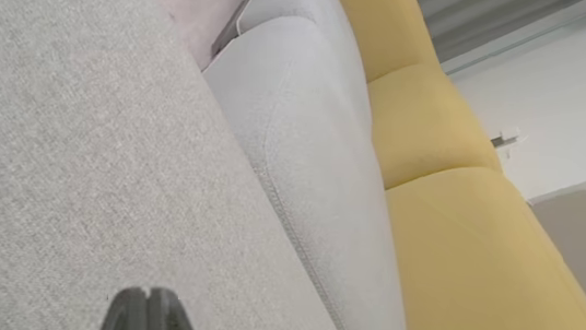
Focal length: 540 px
(1) Looking at this photo, is pixel x=366, y=217 or pixel x=490, y=119 farther from where the picture was taken?
(1) pixel x=490, y=119
(2) pixel x=366, y=217
Solution: (1) pixel x=490, y=119
(2) How much is the distance from pixel x=536, y=255 to pixel x=366, y=217?
(1) 33.4 cm
(2) 54.0 cm
Solution: (2) 54.0 cm
(3) Depth of pixel x=221, y=153 from the viewer?
(1) 54.7 cm
(2) 35.4 cm
Solution: (2) 35.4 cm
